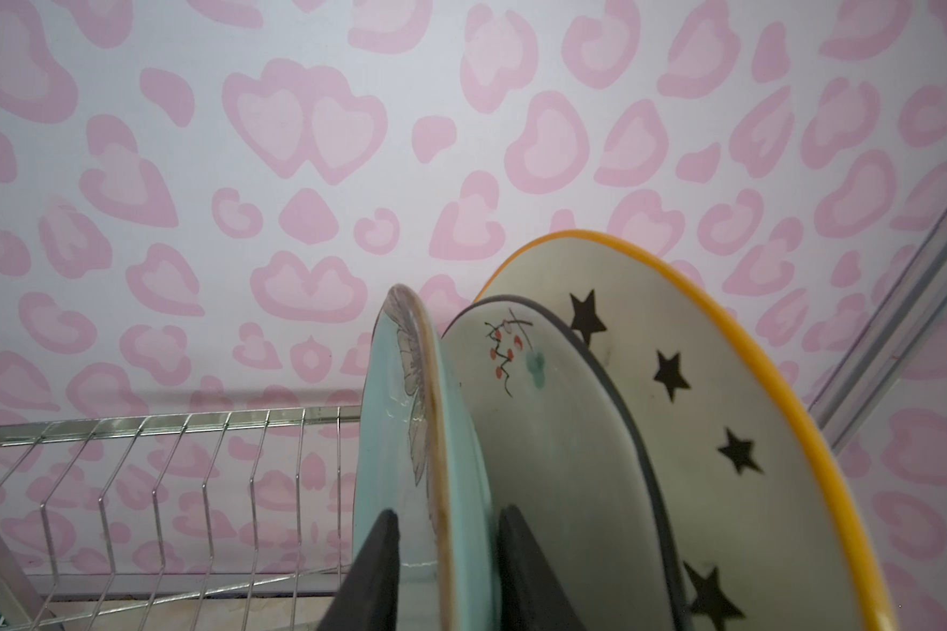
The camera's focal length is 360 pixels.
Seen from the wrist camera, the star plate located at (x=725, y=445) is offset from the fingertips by 6.8 cm right.
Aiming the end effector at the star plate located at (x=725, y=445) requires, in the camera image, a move up.
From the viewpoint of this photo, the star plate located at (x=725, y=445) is 8.6 cm away.
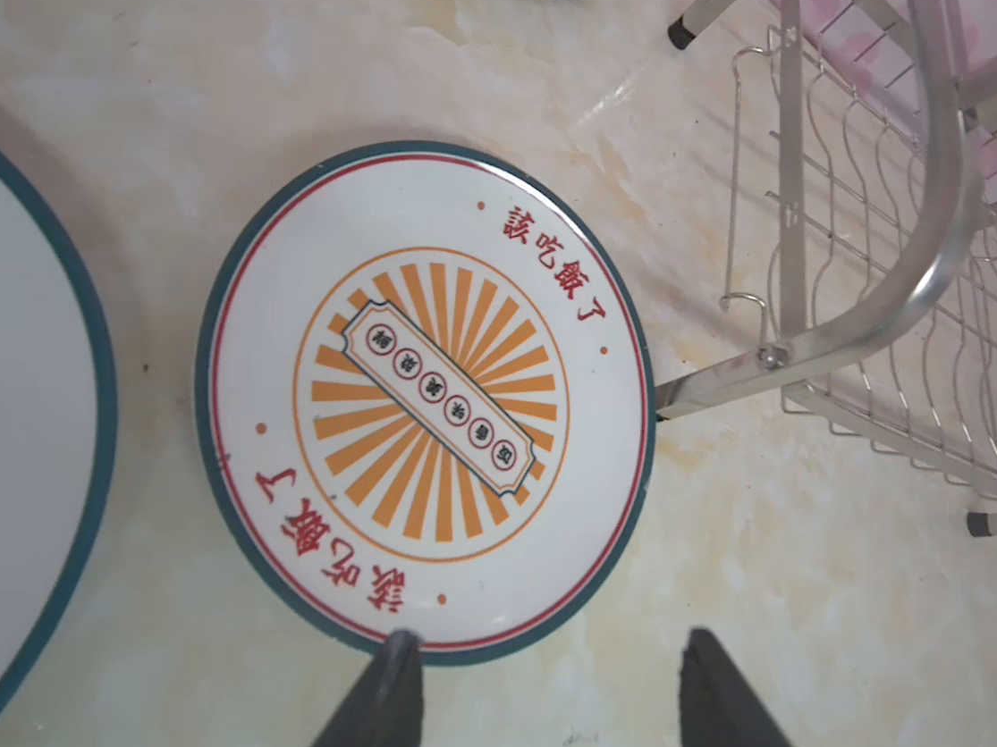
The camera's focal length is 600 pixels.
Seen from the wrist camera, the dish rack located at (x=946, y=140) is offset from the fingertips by 12.8 cm right.
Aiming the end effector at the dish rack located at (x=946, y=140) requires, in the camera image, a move up.
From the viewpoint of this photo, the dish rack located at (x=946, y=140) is 18.8 cm away.
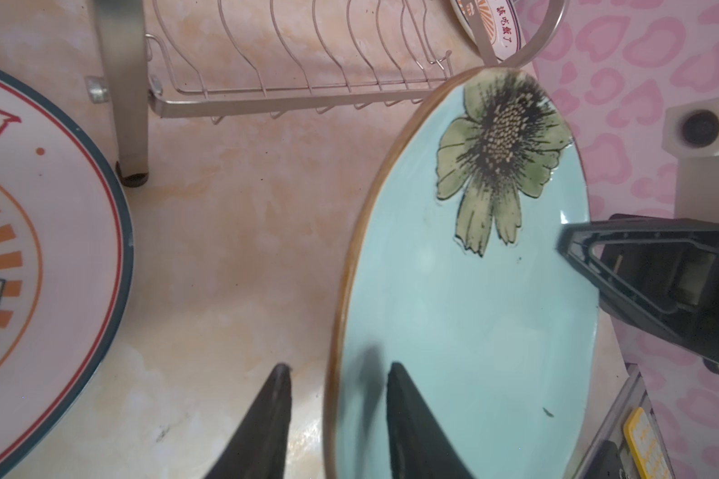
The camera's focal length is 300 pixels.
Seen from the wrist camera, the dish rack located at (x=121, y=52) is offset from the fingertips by 6.1 cm left.
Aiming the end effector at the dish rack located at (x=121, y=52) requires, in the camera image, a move up.
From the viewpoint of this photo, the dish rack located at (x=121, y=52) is 8.7 cm away.
